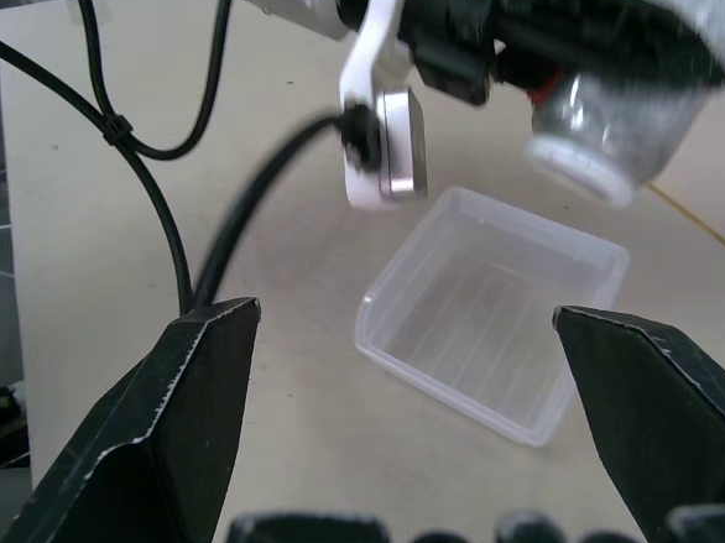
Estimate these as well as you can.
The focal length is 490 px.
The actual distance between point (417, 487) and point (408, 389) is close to 4.9 cm.
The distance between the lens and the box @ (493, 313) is 27.7 cm.
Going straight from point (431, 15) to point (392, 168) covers 5.4 cm.
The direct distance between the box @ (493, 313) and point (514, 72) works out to 13.9 cm.
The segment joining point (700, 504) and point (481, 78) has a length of 15.1 cm.
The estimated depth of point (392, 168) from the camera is 17.6 cm.
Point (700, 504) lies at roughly 6.3 cm from the camera.
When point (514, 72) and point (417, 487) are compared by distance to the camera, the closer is point (514, 72).
